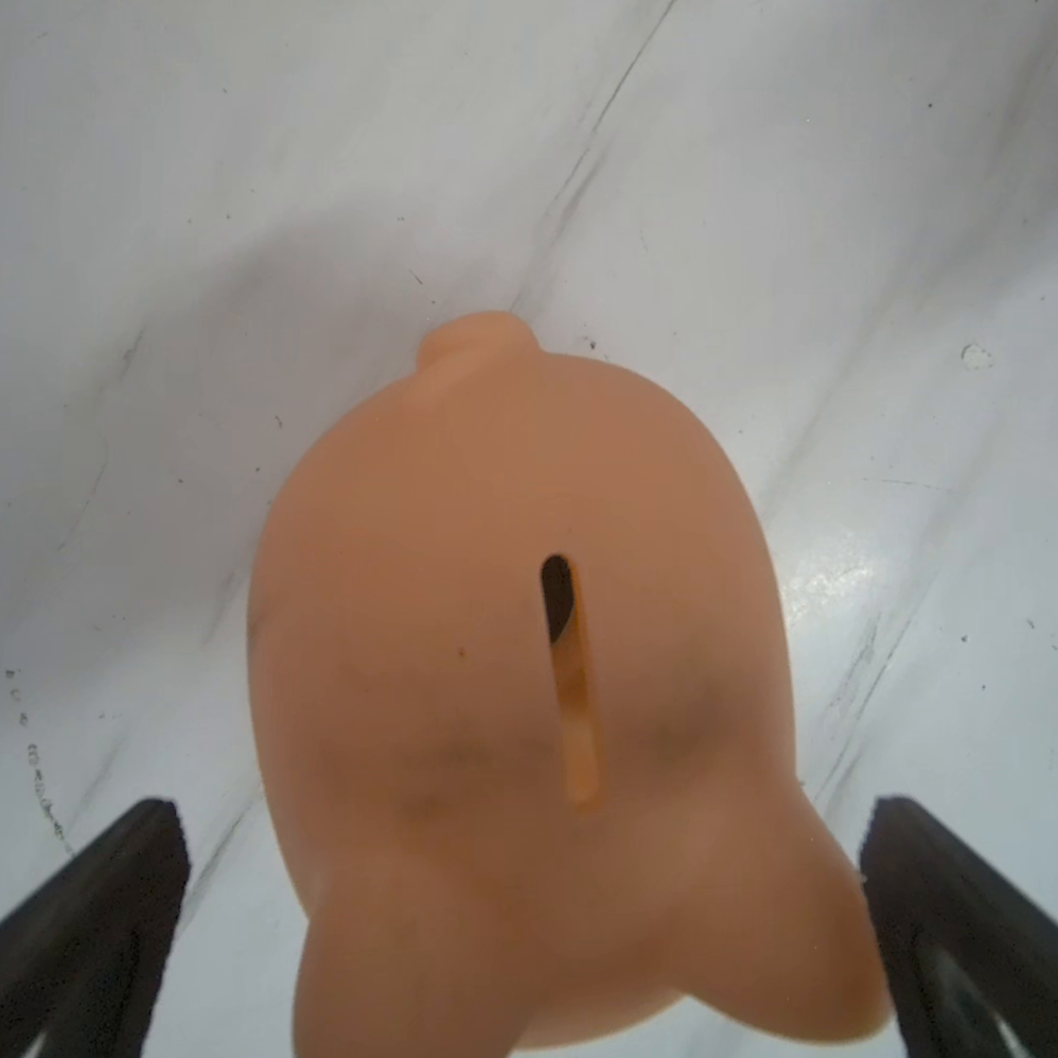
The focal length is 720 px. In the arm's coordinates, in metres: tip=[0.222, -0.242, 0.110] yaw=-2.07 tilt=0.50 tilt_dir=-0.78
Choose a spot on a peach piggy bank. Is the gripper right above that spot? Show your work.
Peach piggy bank: pixel (562, 850)
Spot straight below the gripper: (529, 843)
Offset right in the image ≈ 0.004 m
Offset up in the image ≈ 0.001 m
Image right, in the arm's axes = (cos(yaw), sin(yaw)) = (cos(-2.07), sin(-2.07)) = (-0.479, -0.878)
Image up, in the arm's axes = (-sin(yaw), cos(yaw)) = (0.878, -0.479)
Move = offset right × image right + offset up × image up = 0.004 × (-0.479, -0.878) + 0.001 × (0.878, -0.479) = (-0.001, -0.004) m
Target = tip + move = (0.222, -0.242) + (-0.001, -0.004) = (0.221, -0.246) m
Length of the move = √((-0.001)² + (-0.004)²) = 0.004 m
Lined up (within 0.02 m)? 0.004 < 0.02, so yes
